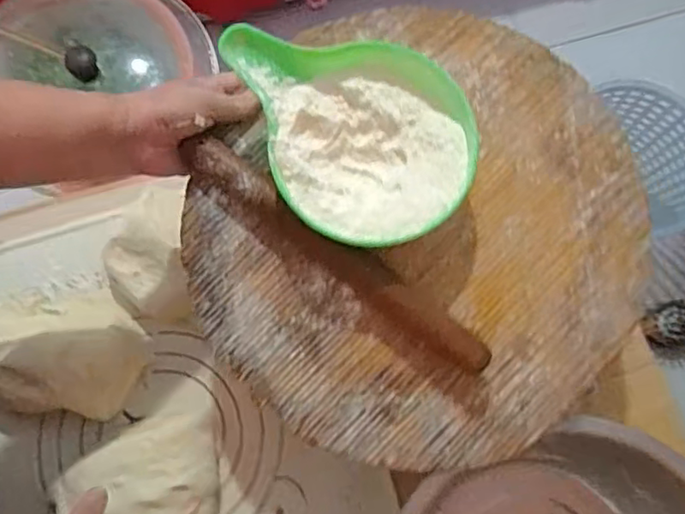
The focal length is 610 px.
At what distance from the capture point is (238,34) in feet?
1.412

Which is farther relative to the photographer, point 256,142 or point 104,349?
point 104,349

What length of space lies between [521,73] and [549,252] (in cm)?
14.9

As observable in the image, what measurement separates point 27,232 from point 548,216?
1.720 feet

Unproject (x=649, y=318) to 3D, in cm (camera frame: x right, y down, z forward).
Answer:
(56.3, 11.2, 111.9)

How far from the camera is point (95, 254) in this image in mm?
644

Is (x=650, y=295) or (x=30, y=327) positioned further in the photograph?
(x=650, y=295)

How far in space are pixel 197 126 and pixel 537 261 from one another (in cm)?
28.3

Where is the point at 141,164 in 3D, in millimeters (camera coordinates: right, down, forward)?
(-152, -70, 461)

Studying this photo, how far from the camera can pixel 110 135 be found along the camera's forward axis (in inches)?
16.81

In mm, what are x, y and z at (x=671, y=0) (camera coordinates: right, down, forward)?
(718, -559, 1332)

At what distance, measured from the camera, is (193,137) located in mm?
469

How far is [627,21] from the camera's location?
1.321m

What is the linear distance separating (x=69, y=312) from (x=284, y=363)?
0.800 feet

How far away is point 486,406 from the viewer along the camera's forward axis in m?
0.462

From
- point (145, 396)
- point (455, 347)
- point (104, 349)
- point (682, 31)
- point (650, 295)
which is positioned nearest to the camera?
point (455, 347)

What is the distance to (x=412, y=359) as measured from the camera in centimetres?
46.9

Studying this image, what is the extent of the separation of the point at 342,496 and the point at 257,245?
260mm

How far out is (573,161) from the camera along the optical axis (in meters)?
0.490

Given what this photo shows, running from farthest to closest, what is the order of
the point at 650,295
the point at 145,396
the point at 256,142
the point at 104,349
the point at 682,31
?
the point at 682,31, the point at 650,295, the point at 145,396, the point at 104,349, the point at 256,142

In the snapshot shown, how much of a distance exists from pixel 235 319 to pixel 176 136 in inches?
5.76

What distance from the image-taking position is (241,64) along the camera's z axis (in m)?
0.439

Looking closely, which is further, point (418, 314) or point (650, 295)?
point (650, 295)
